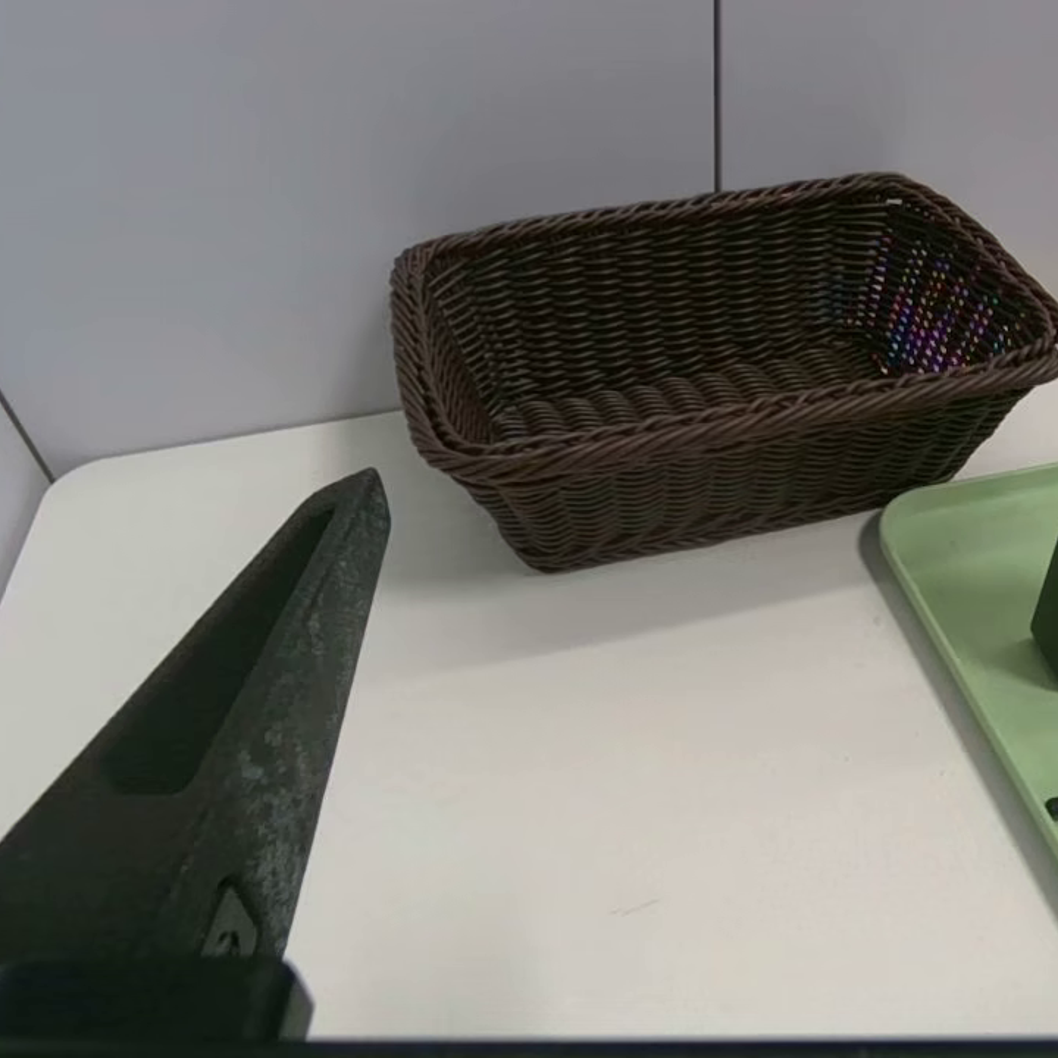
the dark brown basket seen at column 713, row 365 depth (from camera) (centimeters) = 56.6
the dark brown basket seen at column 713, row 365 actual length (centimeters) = 29.3
